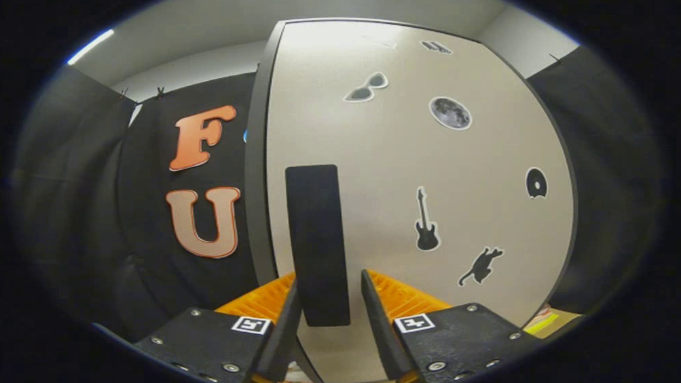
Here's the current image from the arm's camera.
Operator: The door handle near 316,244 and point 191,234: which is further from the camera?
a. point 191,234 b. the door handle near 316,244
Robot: a. point 191,234
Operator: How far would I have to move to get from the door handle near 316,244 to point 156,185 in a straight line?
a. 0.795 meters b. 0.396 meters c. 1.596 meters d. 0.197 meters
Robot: a. 0.795 meters
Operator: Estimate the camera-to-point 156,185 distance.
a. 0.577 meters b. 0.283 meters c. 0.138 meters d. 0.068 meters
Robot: a. 0.577 meters
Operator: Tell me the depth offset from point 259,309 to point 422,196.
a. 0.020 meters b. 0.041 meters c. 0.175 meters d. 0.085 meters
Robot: d. 0.085 meters
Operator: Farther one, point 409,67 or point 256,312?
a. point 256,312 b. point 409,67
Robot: b. point 409,67
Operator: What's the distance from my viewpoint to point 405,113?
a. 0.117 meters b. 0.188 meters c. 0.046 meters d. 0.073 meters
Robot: b. 0.188 meters
